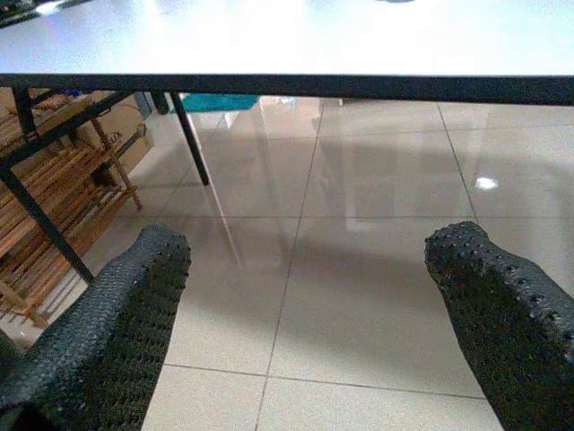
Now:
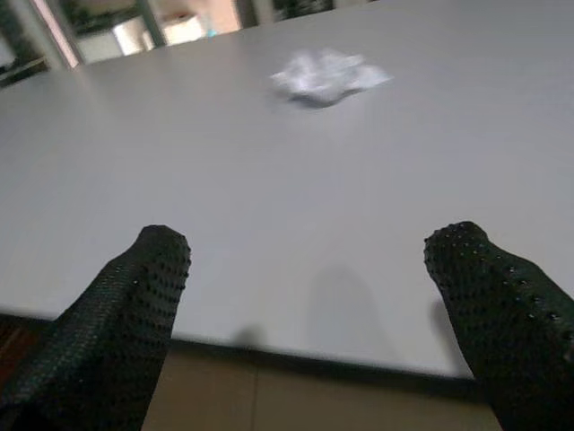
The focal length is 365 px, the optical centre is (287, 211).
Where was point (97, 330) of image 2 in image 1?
on the gripper
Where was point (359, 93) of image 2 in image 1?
out of view
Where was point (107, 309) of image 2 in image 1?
on the gripper
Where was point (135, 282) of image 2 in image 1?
on the gripper
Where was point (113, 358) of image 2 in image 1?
on the gripper
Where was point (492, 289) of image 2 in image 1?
on the gripper
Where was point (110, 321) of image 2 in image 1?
on the gripper
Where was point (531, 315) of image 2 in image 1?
on the gripper
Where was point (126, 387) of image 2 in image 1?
on the gripper
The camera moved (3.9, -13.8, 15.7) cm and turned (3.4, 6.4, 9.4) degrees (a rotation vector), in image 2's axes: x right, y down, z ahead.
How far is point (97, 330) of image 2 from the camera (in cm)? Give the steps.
In image 1: it moves with the camera, so can't triangulate
Depth by eye ≈ 5.0 cm
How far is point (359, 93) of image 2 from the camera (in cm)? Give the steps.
In image 1: out of view, so can't triangulate
Depth by eye ≈ 24.7 cm
